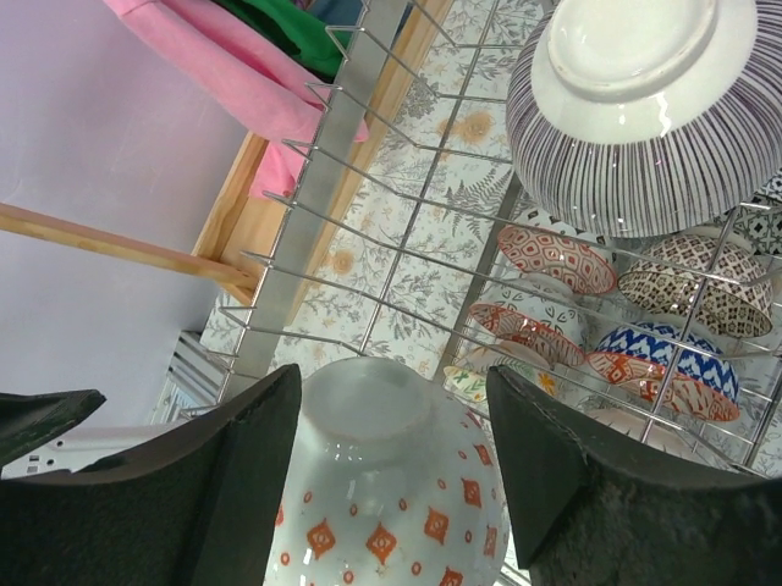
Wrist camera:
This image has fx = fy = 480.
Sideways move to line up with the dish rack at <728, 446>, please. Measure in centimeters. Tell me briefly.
Just about 30.8 centimetres right.

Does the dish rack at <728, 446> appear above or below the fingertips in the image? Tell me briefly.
In the image, the dish rack at <728, 446> is below the fingertips.

